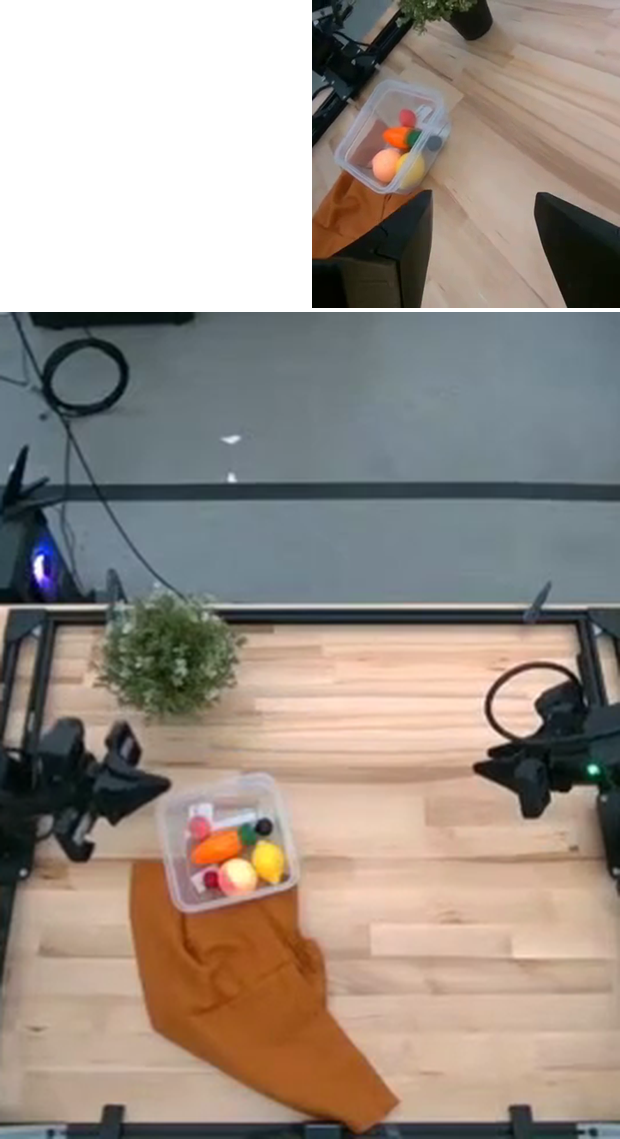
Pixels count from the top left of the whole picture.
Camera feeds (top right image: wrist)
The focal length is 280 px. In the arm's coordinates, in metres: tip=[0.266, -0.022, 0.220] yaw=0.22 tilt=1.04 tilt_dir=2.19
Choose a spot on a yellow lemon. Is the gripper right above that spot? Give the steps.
Yellow lemon: pixel (414, 169)
Going straight down, the gripper lands at: (594, 277)
Gap right in the picture ≈ -0.196 m
Gap up in the picture ≈ 0.156 m
Picture right, in the arm's axes = (cos(yaw), sin(yaw)) = (cos(0.22), sin(0.22)) = (0.976, 0.218)
Picture up, in the arm's axes = (-sin(yaw), cos(yaw)) = (-0.218, 0.976)
Move = gap right × picture right + gap up × picture up = -0.196 × (0.976, 0.218) + 0.156 × (-0.218, 0.976) = (-0.225, 0.110) m
Target = tip + move = (0.266, -0.022) + (-0.225, 0.110) = (0.041, 0.088) m
Distance to move = √((-0.225)² + 0.110²) = 0.250 m
Lined up (within 0.02 m)? 0.250 ≥ 0.02, so no
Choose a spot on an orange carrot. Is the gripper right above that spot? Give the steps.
Orange carrot: pixel (397, 138)
Going straight down, the gripper lands at: (594, 277)
Gap right in the picture ≈ -0.235 m
Gap up in the picture ≈ 0.225 m
Picture right, in the arm's axes = (cos(yaw), sin(yaw)) = (cos(0.22), sin(0.22)) = (0.976, 0.218)
Picture up, in the arm's axes = (-sin(yaw), cos(yaw)) = (-0.218, 0.976)
Move = gap right × picture right + gap up × picture up = -0.235 × (0.976, 0.218) + 0.225 × (-0.218, 0.976) = (-0.278, 0.168) m
Target = tip + move = (0.266, -0.022) + (-0.278, 0.168) = (-0.012, 0.146) m
Distance to move = √((-0.278)² + 0.168²) = 0.325 m
Lined up (within 0.02 m)? 0.325 ≥ 0.02, so no
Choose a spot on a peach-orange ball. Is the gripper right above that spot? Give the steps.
Peach-orange ball: pixel (386, 165)
Going straight down, the gripper lands at: (594, 277)
Gap right in the picture ≈ -0.249 m
Gap up in the picture ≈ 0.176 m
Picture right, in the arm's axes = (cos(yaw), sin(yaw)) = (cos(0.22), sin(0.22)) = (0.976, 0.218)
Picture up, in the arm's axes = (-sin(yaw), cos(yaw)) = (-0.218, 0.976)
Move = gap right × picture right + gap up × picture up = -0.249 × (0.976, 0.218) + 0.176 × (-0.218, 0.976) = (-0.281, 0.117) m
Target = tip + move = (0.266, -0.022) + (-0.281, 0.117) = (-0.015, 0.095) m
Distance to move = √((-0.281)² + 0.117²) = 0.304 m
Lined up (within 0.02 m)? 0.304 ≥ 0.02, so no
